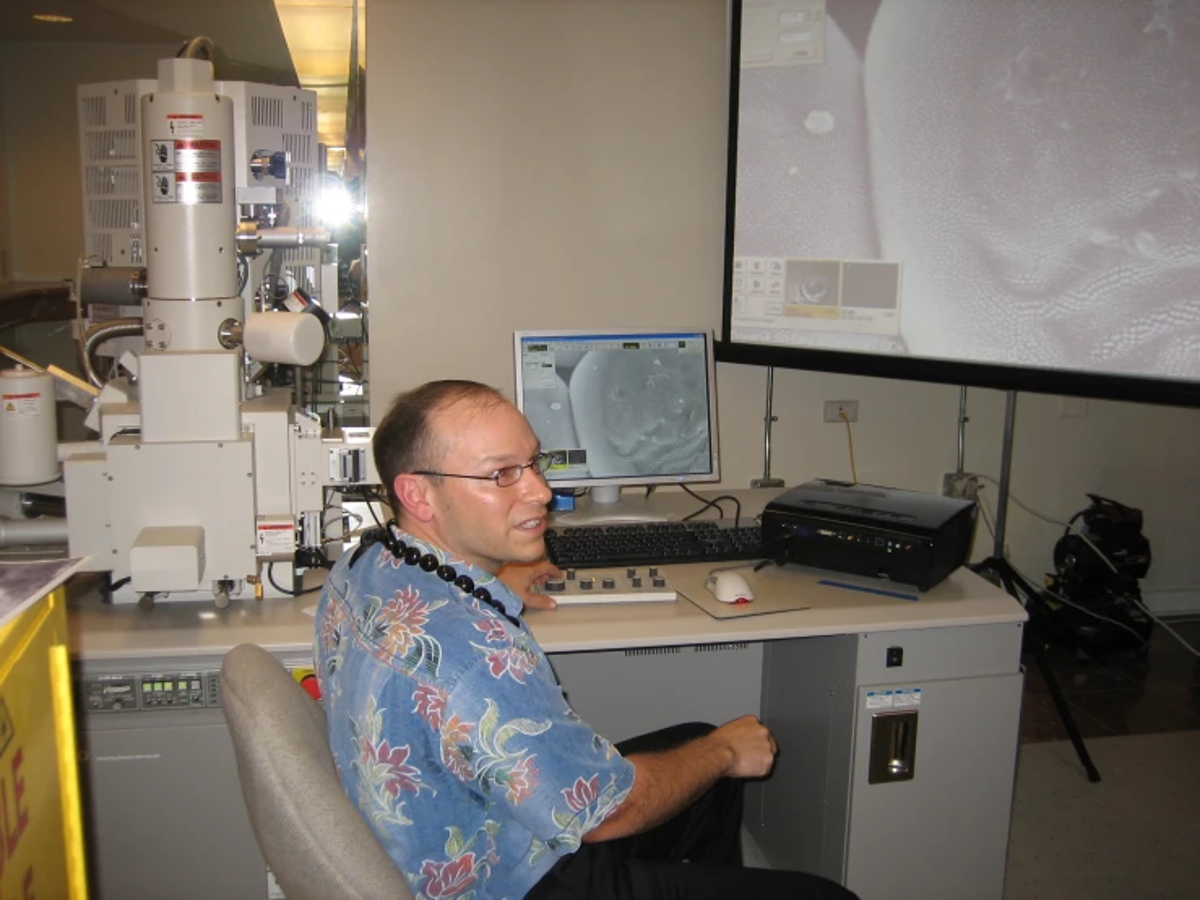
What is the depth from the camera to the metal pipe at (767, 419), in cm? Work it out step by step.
Edges: (767, 366), (767, 488)
Actual size parallel to the image plane ≈ 35.6 cm
Size in the image = 488 - 366 = 122 px
Focal length ≈ 970 px
Depth = focal length · actual size / size in the image = 970 · 35.6 / 122 = 283.0 cm
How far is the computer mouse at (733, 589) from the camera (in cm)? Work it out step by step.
Edges: (707, 587), (750, 587)
Actual size parallel to the image plane ≈ 8.3 cm
Size in the image = 750 - 707 = 43 px
Depth = focal length · actual size / size in the image = 970 · 8.3 / 43 = 187.2 cm
